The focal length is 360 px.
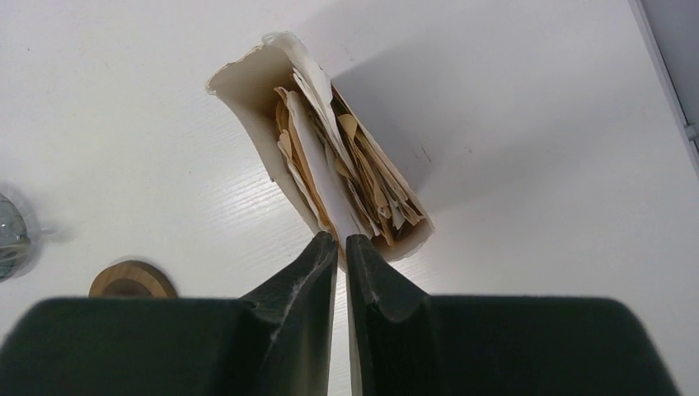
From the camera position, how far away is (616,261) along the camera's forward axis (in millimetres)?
295

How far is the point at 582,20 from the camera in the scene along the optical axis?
0.277 meters

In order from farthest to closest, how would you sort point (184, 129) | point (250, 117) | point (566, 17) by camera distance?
point (184, 129)
point (566, 17)
point (250, 117)

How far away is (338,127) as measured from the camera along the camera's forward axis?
0.195 metres

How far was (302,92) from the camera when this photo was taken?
0.684ft

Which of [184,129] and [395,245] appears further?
[184,129]

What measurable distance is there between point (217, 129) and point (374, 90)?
0.154m

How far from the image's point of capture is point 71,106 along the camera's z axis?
362 mm

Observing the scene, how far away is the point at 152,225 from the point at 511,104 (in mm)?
360

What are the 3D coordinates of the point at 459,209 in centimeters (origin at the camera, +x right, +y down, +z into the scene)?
(9.9, 1.1, 31.0)

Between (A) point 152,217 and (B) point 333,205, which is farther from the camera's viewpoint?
(A) point 152,217

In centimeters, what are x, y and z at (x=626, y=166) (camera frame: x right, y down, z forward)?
(22.7, -2.4, 28.5)

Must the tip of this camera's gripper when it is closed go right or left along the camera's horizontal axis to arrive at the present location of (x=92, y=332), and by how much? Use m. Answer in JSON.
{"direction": "left", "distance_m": 0.020}

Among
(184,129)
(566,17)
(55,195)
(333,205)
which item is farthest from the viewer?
(55,195)

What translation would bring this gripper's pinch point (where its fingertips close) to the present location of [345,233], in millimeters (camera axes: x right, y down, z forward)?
(2, 0, 22)

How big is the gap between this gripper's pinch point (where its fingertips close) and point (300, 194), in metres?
0.049

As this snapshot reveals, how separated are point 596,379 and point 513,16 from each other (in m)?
0.322

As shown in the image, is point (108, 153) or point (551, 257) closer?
point (551, 257)

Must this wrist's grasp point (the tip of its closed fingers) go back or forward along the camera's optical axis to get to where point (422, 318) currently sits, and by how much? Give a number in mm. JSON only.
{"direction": "back", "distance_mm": 113}

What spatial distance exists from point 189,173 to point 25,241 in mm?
203

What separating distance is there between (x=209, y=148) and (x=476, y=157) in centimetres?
24.6

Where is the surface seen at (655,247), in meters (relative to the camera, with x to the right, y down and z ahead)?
(0.254, 0.042, 0.289)

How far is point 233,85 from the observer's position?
7.77 inches

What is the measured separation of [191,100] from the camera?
0.339 metres

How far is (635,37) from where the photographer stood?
27.2 cm

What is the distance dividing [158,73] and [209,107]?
0.206 ft

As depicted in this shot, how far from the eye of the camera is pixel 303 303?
75 millimetres
